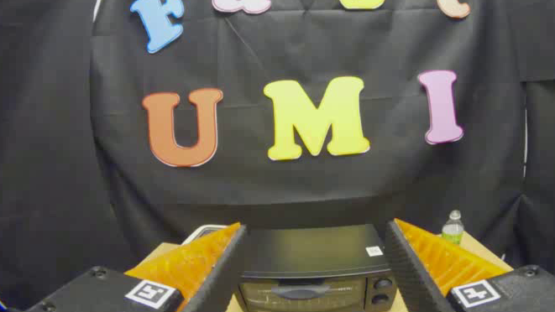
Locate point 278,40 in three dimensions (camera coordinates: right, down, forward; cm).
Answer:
(-0.8, -46.6, 89.8)

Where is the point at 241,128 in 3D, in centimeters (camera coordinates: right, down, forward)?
(-12.2, -10.2, 91.3)

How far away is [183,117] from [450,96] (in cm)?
97.3

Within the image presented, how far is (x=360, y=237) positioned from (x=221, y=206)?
0.500 metres

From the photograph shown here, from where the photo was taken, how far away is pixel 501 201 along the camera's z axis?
0.851 meters

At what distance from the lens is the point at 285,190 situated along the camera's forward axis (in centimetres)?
90.3

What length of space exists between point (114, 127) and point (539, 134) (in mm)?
1682

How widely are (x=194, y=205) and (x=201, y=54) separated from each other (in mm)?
612

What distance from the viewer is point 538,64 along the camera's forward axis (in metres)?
0.671

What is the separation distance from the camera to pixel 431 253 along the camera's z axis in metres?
0.102

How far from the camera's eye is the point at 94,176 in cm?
89.7

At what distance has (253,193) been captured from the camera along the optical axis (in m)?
0.908

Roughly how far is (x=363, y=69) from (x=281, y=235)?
2.270 feet

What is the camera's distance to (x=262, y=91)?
91.1 centimetres

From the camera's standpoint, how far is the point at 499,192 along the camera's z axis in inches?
33.47

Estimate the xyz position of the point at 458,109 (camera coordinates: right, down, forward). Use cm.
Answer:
(66.7, -18.5, 84.6)

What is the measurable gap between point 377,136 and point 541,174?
2.483 ft

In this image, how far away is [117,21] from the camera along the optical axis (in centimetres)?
90.8
